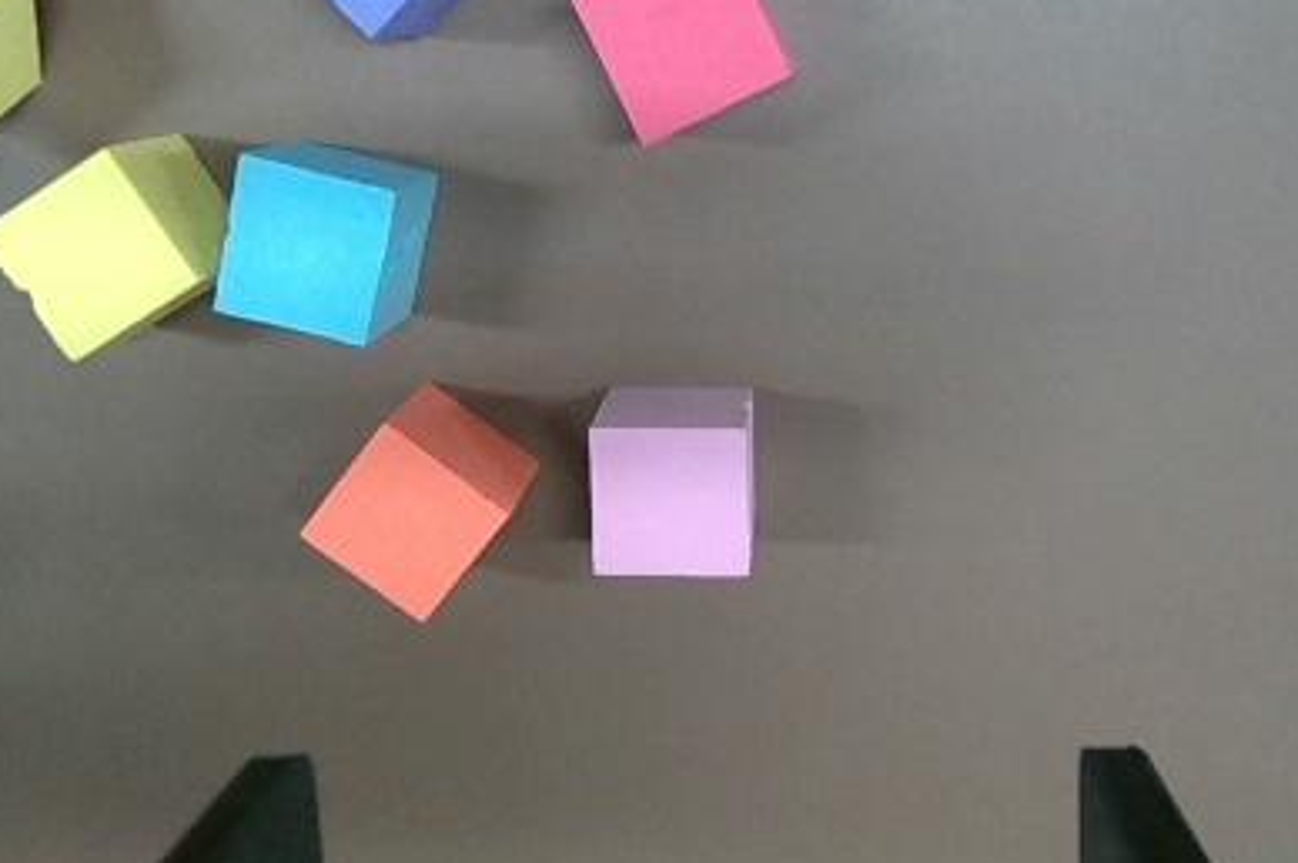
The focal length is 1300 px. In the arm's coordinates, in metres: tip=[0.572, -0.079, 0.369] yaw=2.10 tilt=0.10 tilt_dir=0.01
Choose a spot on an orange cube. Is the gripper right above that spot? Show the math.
Orange cube: at (419, 500)
Going straight down, the gripper lands at: (794, 263)
Gap right in the image ~ -0.140 m
Gap up in the image ~ -0.079 m
Image right, in the arm's axes = (cos(yaw), sin(yaw)) = (cos(2.10), sin(2.10)) = (-0.505, 0.863)
Image up, in the arm's axes = (-sin(yaw), cos(yaw)) = (-0.863, -0.505)
Move = gap right * image right + gap up * image up = -0.140 * (-0.505, 0.863) + (-0.079) * (-0.863, -0.505) = (0.139, -0.081) m
Goal = tip + move = (0.572, -0.079) + (0.139, -0.081) = (0.711, -0.160) m
Distance to move = sqrt(0.139**2 + (-0.081)**2) = 0.161 m
Lined up (within 0.02 m)? 0.161 >= 0.02, so no
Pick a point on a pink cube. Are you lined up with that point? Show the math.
Pink cube: at (674, 483)
Going straight down, the gripper lands at: (794, 263)
Gap right in the image ~ -0.043 m
Gap up in the image ~ -0.072 m
Image right, in the arm's axes = (cos(yaw), sin(yaw)) = (cos(2.10), sin(2.10)) = (-0.505, 0.863)
Image up, in the arm's axes = (-sin(yaw), cos(yaw)) = (-0.863, -0.505)
Move = gap right * image right + gap up * image up = -0.043 * (-0.505, 0.863) + (-0.072) * (-0.863, -0.505) = (0.084, -0.001) m
Goal = tip + move = (0.572, -0.079) + (0.084, -0.001) = (0.656, -0.080) m
Distance to move = sqrt(0.084**2 + (-0.001)**2) = 0.084 m
Lined up (within 0.02 m)? 0.084 >= 0.02, so no
